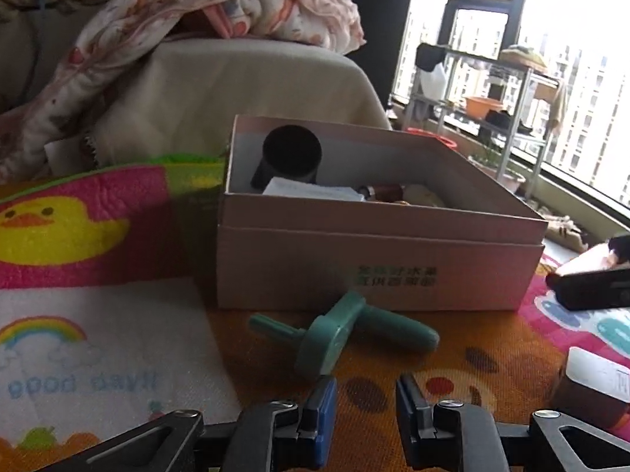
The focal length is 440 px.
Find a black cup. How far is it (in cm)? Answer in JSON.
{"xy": [292, 151], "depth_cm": 33.1}
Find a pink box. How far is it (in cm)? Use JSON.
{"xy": [285, 252], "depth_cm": 22.3}
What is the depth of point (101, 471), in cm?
6.3
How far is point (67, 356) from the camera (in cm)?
17.3
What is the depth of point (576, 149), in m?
2.240
